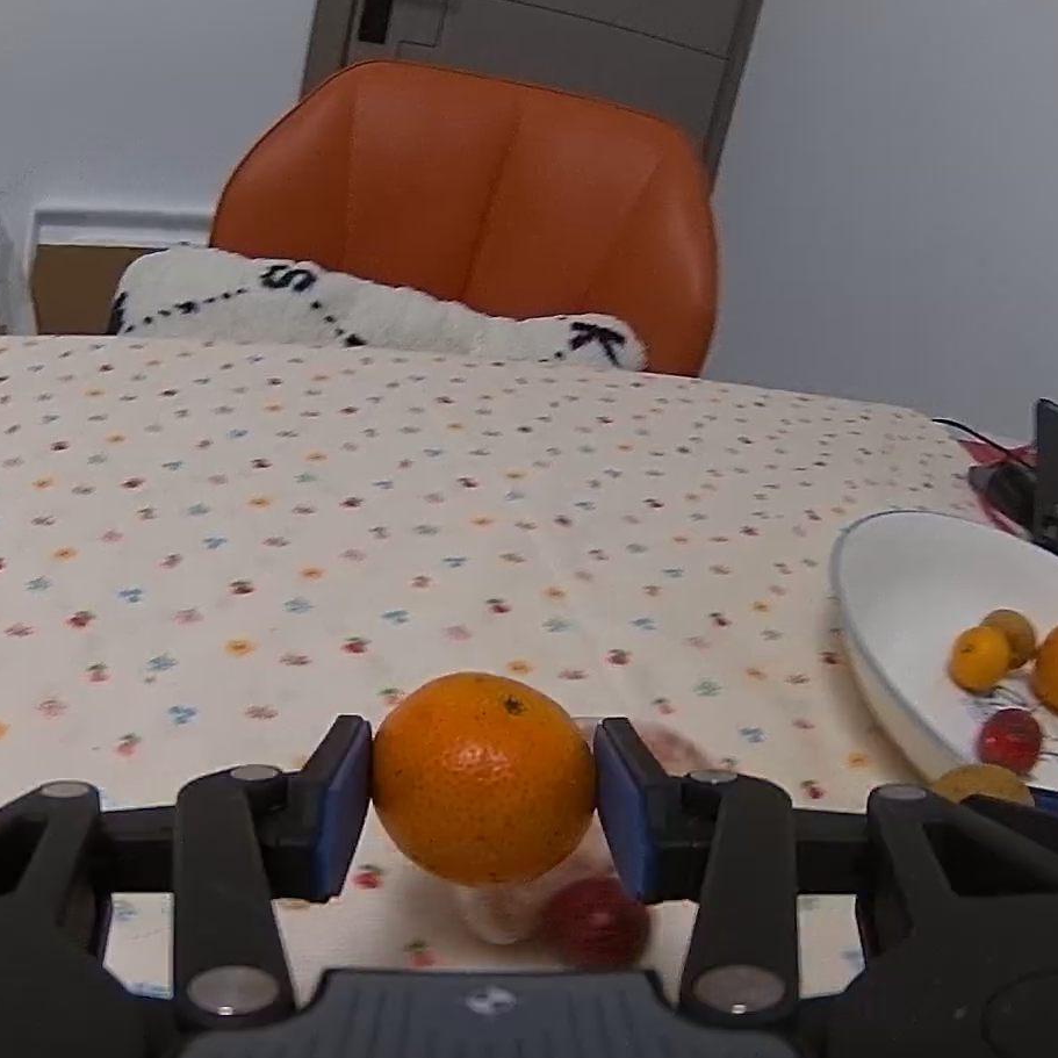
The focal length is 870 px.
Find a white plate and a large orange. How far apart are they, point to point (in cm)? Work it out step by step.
White plate: pixel (912, 576), depth ~ 33.6 cm
Large orange: pixel (480, 764), depth ~ 13.6 cm
Offset in the image plane ~ 18.2 cm
Depth offset = 33.6 - 13.6 = 20.0 cm
Distance = sqrt(offset in the image plane**2 + depth offset**2) = sqrt(18.2**2 + 20.0**2) = 27.0 cm
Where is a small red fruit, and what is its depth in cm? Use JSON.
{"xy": [1008, 739], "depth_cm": 25.5}
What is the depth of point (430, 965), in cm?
17.9
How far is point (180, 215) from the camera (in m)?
1.489
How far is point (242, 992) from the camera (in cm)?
6.0
